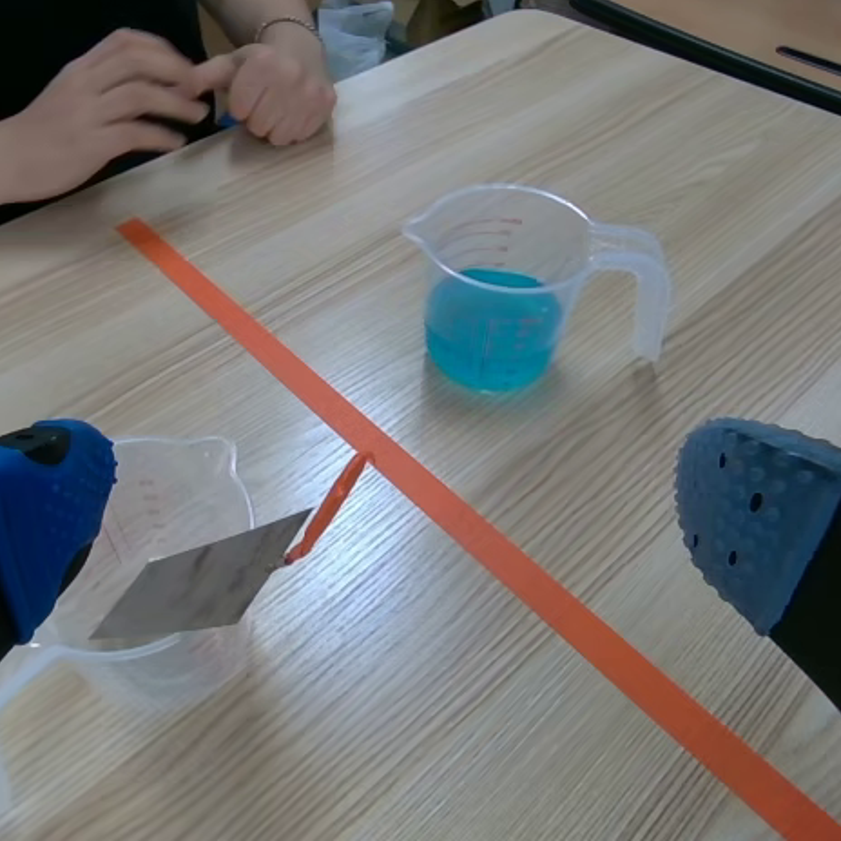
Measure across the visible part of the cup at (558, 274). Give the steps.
Actual size ≈ 12.3 cm
Opposite edges: (426, 301), (663, 253)
Apparent size = √((663 − 426)² + (301 − 253)²) = 242 px
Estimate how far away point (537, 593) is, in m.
0.333
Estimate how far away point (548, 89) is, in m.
0.639
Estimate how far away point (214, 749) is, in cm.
29.2
